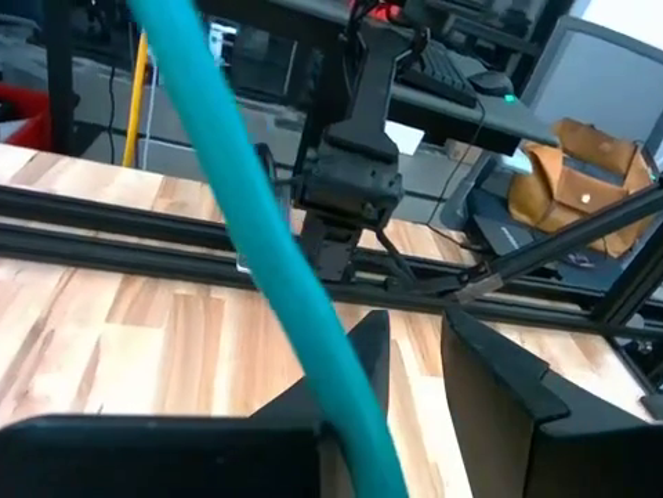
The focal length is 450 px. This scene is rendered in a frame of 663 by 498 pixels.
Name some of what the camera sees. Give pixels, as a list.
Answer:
- teal cord (357, 414)

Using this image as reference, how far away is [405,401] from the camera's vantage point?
36.7 centimetres

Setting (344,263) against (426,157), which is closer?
(344,263)

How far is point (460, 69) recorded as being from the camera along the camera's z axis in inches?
33.89

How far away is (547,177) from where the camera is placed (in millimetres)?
1324

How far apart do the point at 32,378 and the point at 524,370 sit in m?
0.332

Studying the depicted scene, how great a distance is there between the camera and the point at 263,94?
3127mm

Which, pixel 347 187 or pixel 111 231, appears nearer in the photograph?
pixel 347 187

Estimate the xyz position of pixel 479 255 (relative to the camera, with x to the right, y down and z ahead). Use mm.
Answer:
(196, 8, 576)

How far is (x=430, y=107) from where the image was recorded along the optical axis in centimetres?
72.4

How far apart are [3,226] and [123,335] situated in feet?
0.464

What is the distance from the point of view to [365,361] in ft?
0.236

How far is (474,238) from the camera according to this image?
0.597 meters

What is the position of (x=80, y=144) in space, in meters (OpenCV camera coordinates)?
(-1.092, -0.456, 2.025)

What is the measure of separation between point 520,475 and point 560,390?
0.013m

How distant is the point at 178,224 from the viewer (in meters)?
0.444

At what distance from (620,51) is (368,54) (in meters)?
1.290
